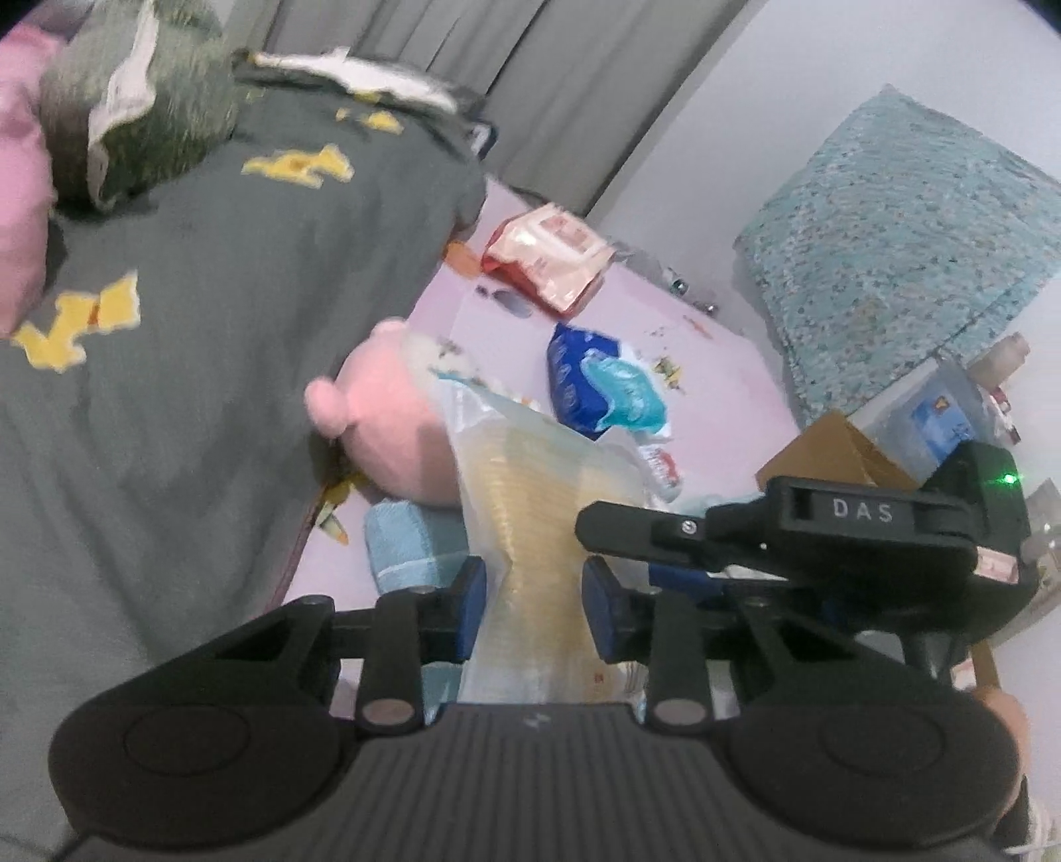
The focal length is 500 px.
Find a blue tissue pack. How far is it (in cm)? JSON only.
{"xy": [602, 387], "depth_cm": 36.3}
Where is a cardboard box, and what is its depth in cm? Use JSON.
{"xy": [830, 450], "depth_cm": 41.2}
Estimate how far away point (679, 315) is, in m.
0.69
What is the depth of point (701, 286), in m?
2.02
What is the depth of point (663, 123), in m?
1.73
